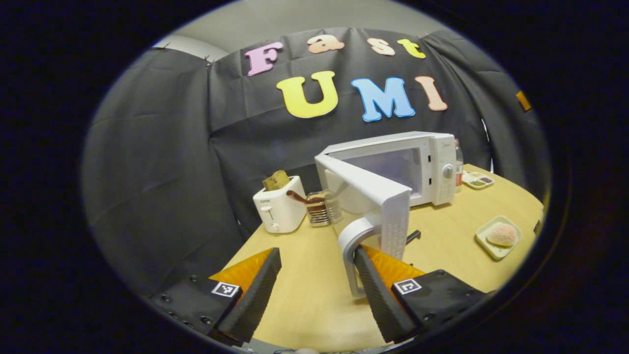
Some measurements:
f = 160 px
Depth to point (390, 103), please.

Point (390, 103) sits about 76.1 centimeters away.

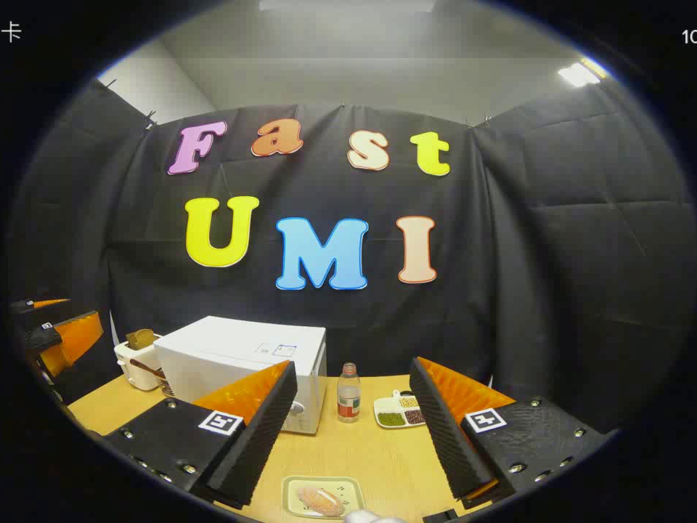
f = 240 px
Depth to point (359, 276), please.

Point (359, 276) sits about 89.0 centimeters away.

